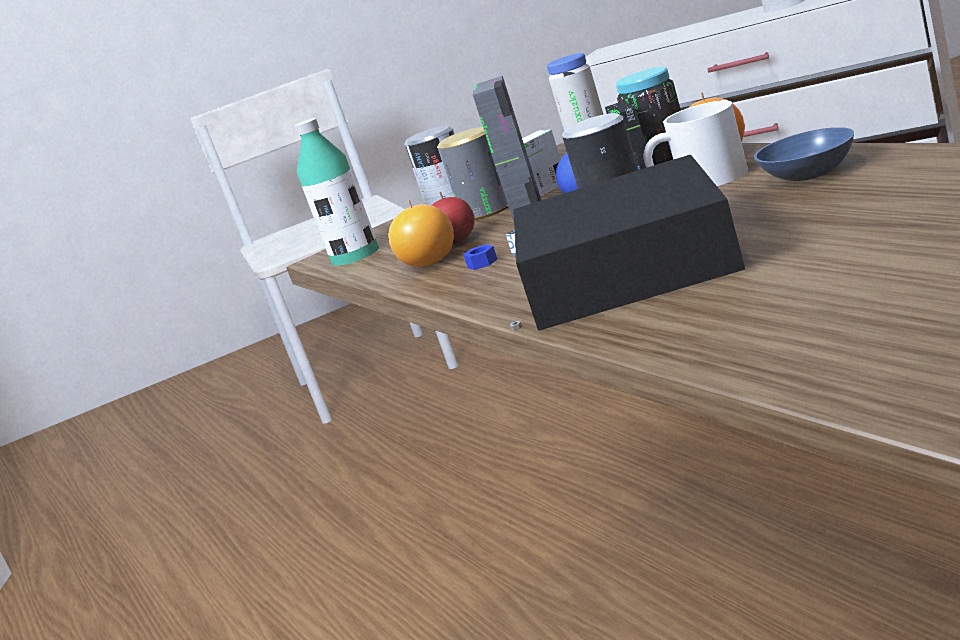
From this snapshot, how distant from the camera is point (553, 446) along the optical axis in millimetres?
2488

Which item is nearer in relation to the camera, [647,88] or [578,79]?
[647,88]

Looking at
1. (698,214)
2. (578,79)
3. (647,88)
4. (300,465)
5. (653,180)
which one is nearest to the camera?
(698,214)

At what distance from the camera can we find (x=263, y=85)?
3819 mm

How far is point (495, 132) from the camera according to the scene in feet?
4.51

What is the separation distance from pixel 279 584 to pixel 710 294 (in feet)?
5.08

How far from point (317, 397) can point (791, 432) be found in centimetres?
236.7

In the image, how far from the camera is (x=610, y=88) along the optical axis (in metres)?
2.61

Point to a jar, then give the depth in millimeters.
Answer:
[574,89], 1630 millimeters

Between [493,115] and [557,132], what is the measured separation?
9.383ft

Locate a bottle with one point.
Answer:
(333, 197)

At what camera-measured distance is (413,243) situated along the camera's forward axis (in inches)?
52.94

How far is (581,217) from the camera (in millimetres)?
1098

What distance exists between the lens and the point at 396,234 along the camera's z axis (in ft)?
4.44

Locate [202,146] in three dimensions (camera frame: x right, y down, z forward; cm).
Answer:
(-78.4, -49.0, 317.8)

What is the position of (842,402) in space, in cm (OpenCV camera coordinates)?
(23.9, 5.4, 74.1)

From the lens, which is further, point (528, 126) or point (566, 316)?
point (528, 126)

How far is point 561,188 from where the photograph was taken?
4.655ft

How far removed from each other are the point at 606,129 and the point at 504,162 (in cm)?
15.8
